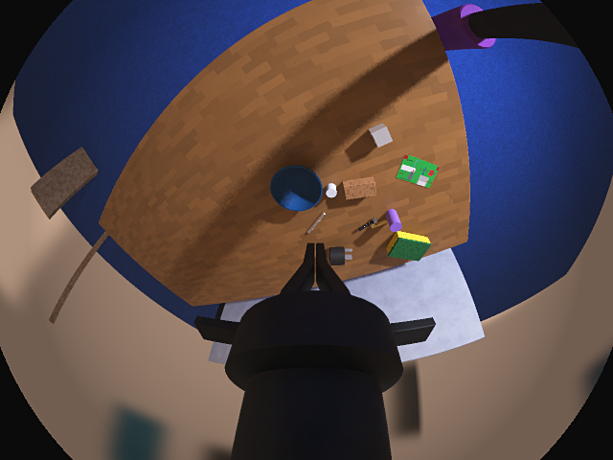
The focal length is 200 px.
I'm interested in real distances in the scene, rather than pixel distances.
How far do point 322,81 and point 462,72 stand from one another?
1.151m

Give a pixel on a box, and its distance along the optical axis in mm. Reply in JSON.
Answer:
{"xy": [359, 188], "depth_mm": 375}

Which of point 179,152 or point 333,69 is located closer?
point 333,69

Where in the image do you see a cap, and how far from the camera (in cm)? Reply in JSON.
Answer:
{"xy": [330, 190], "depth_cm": 38.5}

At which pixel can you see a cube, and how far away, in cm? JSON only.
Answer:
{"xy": [380, 134], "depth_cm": 29.6}

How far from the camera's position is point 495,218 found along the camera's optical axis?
1.280 meters

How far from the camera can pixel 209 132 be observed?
1.113ft

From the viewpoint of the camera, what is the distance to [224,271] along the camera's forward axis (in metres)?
0.650

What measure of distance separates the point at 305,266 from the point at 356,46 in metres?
0.334

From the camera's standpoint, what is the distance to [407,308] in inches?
25.08

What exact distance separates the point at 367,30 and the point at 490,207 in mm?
1793

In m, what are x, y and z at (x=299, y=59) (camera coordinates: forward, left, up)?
(0.247, 0.011, 0.272)

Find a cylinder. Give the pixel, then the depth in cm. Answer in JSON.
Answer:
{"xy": [394, 220], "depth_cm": 39.8}

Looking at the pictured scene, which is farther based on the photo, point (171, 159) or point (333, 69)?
point (171, 159)

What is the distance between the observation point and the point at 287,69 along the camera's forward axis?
0.259 meters

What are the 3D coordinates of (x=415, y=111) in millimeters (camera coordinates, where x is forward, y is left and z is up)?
(281, -191, 208)

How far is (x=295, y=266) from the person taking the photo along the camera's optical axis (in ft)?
1.937

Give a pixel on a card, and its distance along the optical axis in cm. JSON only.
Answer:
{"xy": [417, 171], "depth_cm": 35.7}

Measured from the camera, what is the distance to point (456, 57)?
2.011 ft

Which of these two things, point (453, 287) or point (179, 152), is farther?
point (453, 287)

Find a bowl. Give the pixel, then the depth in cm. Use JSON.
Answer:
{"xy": [296, 188], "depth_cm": 41.0}

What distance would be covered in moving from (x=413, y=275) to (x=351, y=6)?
832mm

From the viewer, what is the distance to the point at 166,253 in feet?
2.055
